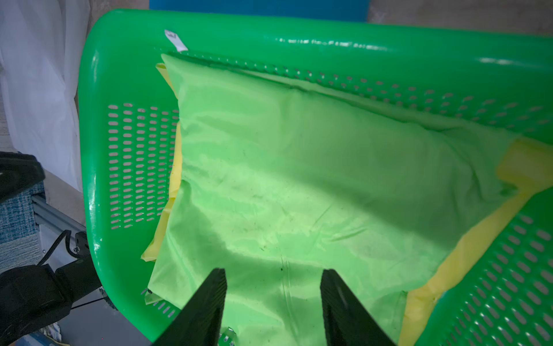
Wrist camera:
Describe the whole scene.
The camera looks down into a green plastic basket with small holes in its sides. A light green cloth lies inside, with yellow material showing at its edges, and two dark gripper fingers reach in from the bottom of the view. Around the basket are some white material, a blue item and dark equipment.
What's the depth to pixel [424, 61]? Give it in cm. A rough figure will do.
8
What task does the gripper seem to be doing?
Probably handling laundry or cloth
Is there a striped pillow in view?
No, there isn't one.
